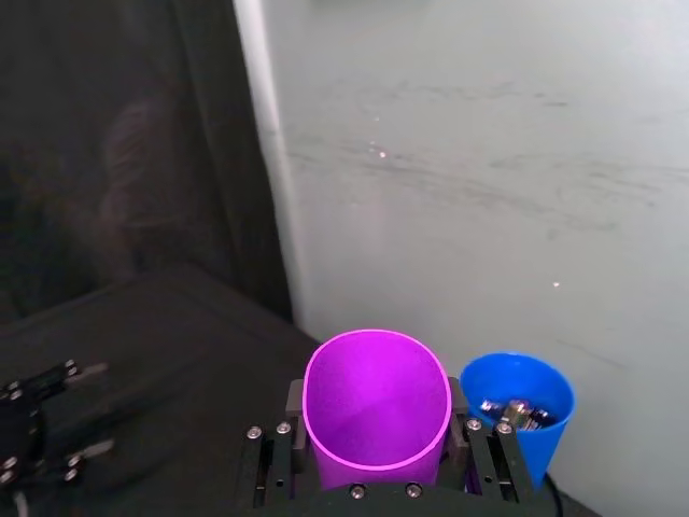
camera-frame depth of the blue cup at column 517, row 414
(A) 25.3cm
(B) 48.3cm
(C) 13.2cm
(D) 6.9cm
A
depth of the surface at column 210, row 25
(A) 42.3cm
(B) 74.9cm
B
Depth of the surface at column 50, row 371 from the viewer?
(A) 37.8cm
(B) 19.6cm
A
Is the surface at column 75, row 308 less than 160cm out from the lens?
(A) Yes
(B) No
A
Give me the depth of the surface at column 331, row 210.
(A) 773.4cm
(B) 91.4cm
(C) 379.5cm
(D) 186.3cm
B
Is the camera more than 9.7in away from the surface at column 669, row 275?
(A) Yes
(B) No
A
